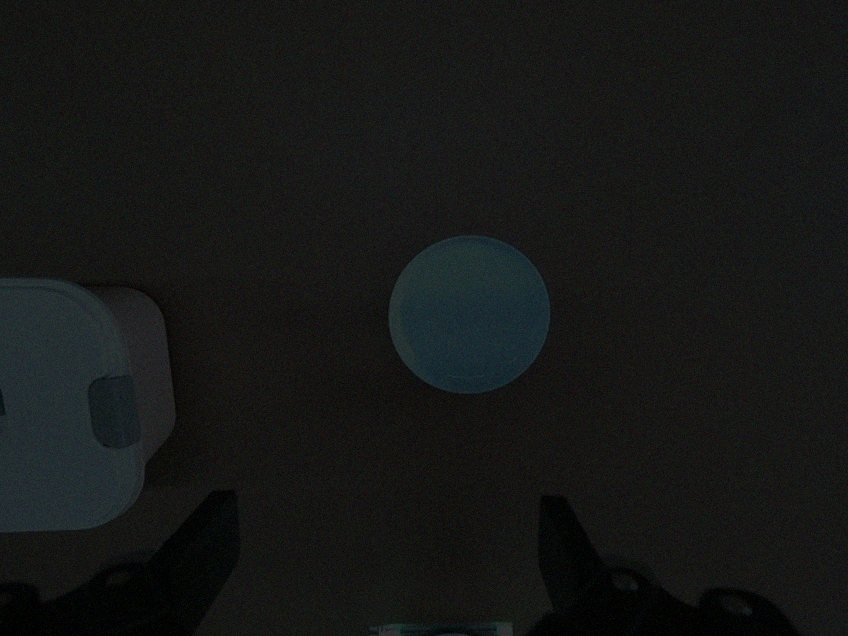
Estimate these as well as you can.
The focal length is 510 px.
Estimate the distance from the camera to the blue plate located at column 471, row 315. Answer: 59.7 cm
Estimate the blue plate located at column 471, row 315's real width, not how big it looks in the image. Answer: 18.5 cm
